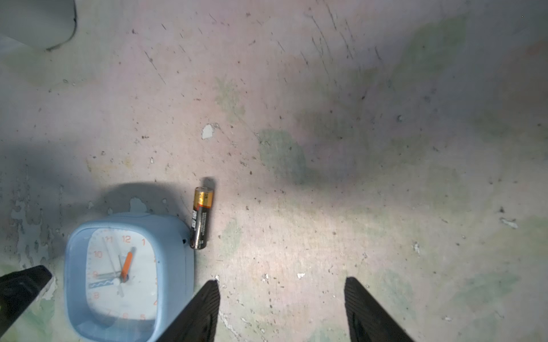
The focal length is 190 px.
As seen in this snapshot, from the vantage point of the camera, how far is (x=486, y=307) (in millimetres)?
141

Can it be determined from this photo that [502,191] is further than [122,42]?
No

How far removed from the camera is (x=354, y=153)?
0.472 feet

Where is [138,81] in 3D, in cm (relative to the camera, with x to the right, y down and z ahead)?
(-11.9, -7.7, 16.6)

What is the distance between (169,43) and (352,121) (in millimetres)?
158

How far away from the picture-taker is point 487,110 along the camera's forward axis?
127 millimetres

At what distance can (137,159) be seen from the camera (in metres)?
0.18

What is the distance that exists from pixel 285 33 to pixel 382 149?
0.11 m

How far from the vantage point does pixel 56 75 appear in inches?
7.06

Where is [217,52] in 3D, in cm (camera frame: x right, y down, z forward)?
(-4.7, -9.2, 15.2)

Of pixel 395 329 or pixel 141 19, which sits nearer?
pixel 395 329

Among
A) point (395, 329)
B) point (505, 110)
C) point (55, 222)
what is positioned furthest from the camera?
point (55, 222)

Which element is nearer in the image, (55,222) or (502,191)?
(502,191)

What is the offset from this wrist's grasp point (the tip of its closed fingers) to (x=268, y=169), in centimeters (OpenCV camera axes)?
(-0.7, -5.7, 6.1)

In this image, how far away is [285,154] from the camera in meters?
0.15

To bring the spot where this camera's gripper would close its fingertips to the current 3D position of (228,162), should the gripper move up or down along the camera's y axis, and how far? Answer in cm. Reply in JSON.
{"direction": "up", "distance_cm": 6.2}

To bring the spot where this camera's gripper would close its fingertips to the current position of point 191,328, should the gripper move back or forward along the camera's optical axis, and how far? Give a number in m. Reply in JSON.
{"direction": "back", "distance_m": 0.028}

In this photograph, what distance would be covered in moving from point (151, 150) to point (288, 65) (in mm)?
136

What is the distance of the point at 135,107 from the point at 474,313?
0.31 m

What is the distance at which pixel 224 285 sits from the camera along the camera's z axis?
0.18 meters

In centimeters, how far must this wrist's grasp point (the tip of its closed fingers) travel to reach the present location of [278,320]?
10.2

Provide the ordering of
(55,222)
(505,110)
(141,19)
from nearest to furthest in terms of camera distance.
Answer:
(505,110) → (141,19) → (55,222)

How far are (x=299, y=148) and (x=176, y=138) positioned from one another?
0.11 m

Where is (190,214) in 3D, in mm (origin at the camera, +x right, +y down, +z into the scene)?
(-78, 31, 174)

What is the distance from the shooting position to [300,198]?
0.15 meters

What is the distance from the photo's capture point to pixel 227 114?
156mm
